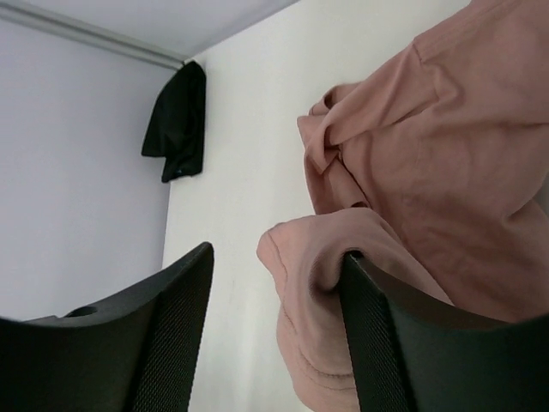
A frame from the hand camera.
[INFO] farther object (the surface at 360,390 | the surface at 308,281): the surface at 308,281
[INFO] the surface at 303,44 z-depth: 16 in
[INFO] the surface at 303,44 to the surface at 72,212 dist: 21 in
[INFO] the surface at 72,212 z-depth: 26 in
[INFO] measured distance the surface at 360,390 to the surface at 308,281: 2 in
